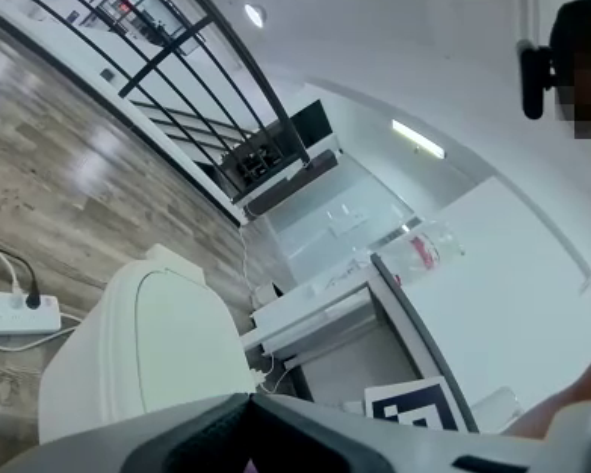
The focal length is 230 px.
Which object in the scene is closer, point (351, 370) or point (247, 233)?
point (351, 370)

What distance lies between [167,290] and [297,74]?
4818mm

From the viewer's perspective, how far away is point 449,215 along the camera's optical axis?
1.534 metres

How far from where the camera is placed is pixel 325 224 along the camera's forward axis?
4.319 m

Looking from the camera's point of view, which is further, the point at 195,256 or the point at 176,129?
the point at 176,129

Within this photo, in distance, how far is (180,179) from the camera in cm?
169.9

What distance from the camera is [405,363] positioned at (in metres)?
1.162

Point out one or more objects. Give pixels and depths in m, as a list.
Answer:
- bin [142, 352]: 0.155 m

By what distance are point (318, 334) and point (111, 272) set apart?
107.1cm

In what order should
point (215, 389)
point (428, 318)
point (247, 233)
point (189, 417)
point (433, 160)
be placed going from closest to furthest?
point (189, 417), point (215, 389), point (428, 318), point (247, 233), point (433, 160)

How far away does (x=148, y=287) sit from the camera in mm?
215

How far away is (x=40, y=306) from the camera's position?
29.2cm

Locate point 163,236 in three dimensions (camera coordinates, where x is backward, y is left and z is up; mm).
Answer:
(-1000, 629, 20)

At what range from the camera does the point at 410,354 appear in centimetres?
61.9

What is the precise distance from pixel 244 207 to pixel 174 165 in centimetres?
93.9

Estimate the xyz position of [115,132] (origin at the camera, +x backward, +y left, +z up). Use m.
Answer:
(-1.133, 1.058, 0.711)

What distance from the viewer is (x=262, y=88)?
1.744m

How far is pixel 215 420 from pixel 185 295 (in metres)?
0.235
